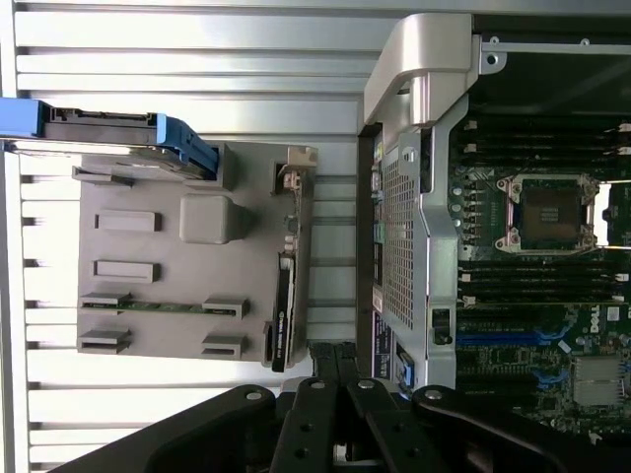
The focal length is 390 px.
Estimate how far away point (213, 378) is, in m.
0.38
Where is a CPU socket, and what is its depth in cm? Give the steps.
Pixel: (548, 206)
Edge pixels: (506, 214), (594, 214)
Apparent span = 594 - 506 = 88 px
Physical span ≈ 8.2 cm
Depth = focal length · physical span / apparent span = 390 · 8.2 / 88 = 36.3 cm
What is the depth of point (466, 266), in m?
0.35
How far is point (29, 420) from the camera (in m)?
0.38
